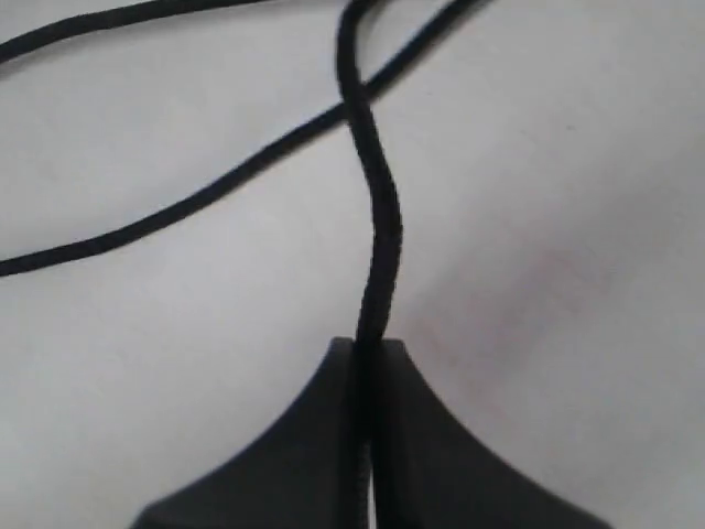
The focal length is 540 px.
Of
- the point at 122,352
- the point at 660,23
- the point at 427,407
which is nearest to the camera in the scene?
the point at 427,407

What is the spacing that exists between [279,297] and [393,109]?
87mm

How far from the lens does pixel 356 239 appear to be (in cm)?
21.4

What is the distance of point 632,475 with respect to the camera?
21.2cm

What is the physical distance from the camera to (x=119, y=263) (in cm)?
22.4

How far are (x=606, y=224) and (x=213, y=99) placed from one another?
0.16m

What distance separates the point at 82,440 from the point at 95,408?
0.02m

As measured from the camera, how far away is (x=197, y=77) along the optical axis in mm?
215

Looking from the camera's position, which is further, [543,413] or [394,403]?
[543,413]

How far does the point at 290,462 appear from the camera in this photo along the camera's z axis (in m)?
0.07

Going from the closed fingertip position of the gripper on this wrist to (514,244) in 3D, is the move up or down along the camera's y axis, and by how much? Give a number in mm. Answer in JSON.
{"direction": "up", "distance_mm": 33}

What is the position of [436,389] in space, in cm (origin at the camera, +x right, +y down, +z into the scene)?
(3.4, 5.8, 21.7)

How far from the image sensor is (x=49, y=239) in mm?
227

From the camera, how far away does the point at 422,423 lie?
3.23 inches

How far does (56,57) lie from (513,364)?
0.717ft

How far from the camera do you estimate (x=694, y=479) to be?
0.688ft

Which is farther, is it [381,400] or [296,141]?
[296,141]

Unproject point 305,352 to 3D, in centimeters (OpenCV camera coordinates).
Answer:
(-1.9, 4.4, 22.0)

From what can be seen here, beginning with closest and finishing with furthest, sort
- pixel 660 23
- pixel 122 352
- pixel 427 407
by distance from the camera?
pixel 427 407
pixel 660 23
pixel 122 352

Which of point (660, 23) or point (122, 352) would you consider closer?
point (660, 23)

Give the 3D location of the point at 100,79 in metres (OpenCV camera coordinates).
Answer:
(-0.100, -0.065, 0.219)

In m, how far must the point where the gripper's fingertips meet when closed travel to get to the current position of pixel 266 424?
0.12

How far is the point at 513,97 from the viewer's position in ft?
0.67

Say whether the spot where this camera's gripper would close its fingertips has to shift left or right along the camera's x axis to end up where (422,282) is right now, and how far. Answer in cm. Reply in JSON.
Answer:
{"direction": "right", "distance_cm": 2.6}

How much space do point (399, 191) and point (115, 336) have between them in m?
0.13

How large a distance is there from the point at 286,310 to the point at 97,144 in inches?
4.00

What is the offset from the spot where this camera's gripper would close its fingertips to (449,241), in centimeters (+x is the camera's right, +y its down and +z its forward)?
(3.7, -3.4, 9.1)
